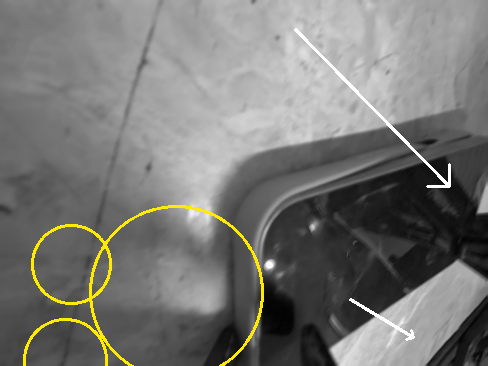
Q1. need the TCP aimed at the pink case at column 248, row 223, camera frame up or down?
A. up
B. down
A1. A

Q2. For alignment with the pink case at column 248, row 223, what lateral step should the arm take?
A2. Left by 0.004 metres

